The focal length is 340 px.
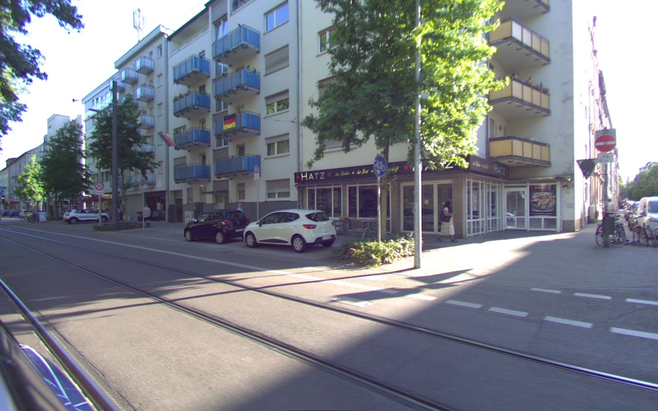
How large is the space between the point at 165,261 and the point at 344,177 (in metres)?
9.72

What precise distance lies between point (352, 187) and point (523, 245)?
8268 millimetres

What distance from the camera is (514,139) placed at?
16.3 metres

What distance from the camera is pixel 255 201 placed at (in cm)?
2357

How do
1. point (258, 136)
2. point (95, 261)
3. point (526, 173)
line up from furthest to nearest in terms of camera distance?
point (258, 136), point (526, 173), point (95, 261)

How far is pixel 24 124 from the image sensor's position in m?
44.3

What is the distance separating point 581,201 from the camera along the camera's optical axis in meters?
19.6

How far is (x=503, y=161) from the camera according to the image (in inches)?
642

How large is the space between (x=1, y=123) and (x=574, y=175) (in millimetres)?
53823

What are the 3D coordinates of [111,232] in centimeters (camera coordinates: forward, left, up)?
(2431, 1510, -191)

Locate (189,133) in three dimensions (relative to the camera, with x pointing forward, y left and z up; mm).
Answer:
(27095, 10702, 5456)

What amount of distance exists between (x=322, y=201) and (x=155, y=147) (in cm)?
2168

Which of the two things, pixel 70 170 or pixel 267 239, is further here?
pixel 70 170

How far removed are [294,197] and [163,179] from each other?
1820 centimetres

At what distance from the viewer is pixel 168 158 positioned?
32.6 metres

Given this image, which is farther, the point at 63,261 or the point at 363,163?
the point at 363,163

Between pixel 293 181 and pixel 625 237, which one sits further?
pixel 293 181

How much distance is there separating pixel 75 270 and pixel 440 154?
10.7 metres

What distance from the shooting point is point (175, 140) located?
93.9 ft

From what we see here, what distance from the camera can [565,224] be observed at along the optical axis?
1801 cm

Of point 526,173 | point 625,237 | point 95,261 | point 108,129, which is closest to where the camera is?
point 95,261

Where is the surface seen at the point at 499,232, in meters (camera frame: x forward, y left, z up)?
(17.90, -9.17, -1.43)

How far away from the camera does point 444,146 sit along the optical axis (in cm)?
1073
